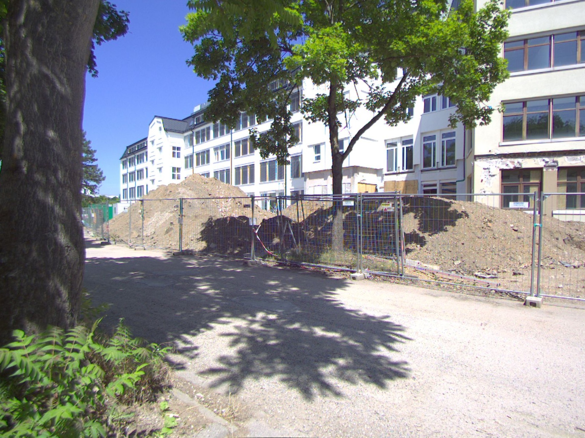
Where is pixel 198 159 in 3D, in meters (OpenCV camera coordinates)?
(-17.06, -10.41, 64.55)

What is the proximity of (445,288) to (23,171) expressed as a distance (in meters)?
7.66

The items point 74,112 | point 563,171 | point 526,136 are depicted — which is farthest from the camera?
point 563,171

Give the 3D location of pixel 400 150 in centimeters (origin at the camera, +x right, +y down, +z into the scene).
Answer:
(1021, -620, 3468)

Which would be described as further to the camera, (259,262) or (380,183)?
(380,183)

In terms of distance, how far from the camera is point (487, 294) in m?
7.43

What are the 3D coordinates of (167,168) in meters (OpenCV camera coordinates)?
(-23.83, -9.34, 67.54)

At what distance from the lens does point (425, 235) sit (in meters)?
12.4

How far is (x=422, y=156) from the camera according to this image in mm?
40272

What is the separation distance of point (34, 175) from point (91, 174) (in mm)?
65291

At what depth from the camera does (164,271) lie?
29.3 feet

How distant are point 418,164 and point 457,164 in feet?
11.2

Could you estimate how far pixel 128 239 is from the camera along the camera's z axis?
17.2 metres

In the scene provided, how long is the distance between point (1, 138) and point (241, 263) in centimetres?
849

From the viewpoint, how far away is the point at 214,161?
197 feet

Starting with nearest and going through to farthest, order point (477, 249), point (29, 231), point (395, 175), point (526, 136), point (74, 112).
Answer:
point (29, 231) < point (74, 112) < point (477, 249) < point (526, 136) < point (395, 175)

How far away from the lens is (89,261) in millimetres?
10381

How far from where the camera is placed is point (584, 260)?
11958mm

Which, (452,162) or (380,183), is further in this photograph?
(380,183)

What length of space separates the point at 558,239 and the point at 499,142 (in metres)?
11.7

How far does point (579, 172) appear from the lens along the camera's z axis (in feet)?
84.2

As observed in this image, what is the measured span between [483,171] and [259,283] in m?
21.4
